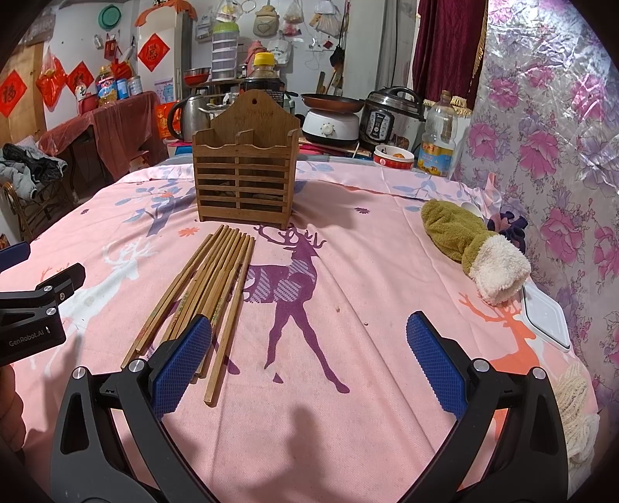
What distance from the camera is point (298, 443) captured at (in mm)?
119

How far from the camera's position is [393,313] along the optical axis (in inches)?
8.60

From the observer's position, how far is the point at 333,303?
226 millimetres

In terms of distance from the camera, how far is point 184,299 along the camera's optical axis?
0.681 ft

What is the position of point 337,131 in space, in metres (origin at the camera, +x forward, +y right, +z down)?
(0.796, 0.100, -0.424)

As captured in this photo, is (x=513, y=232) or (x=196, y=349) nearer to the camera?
(x=196, y=349)

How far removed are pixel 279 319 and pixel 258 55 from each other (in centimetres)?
38.4

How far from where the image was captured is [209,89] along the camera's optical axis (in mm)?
1700

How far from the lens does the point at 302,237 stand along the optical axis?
0.31 m

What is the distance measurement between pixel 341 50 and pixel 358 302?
2369mm

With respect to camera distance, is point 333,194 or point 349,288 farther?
point 333,194

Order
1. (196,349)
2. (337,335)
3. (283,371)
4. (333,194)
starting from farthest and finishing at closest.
1. (333,194)
2. (337,335)
3. (283,371)
4. (196,349)

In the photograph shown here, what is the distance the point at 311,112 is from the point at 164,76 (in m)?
1.97

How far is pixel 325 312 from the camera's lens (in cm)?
21.6

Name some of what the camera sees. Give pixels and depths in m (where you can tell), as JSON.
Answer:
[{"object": "chopsticks", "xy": [200, 293], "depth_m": 0.217}, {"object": "floral wall covering", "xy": [542, 136]}, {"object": "slatted holder", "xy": [245, 181], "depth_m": 0.312}, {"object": "mitt", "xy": [464, 239], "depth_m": 0.273}, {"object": "pink printed cloth", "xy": [348, 310], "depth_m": 0.218}]

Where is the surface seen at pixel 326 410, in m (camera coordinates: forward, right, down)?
(0.140, 0.012, 0.116)

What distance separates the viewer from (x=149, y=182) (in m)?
0.48

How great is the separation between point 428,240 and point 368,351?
229mm
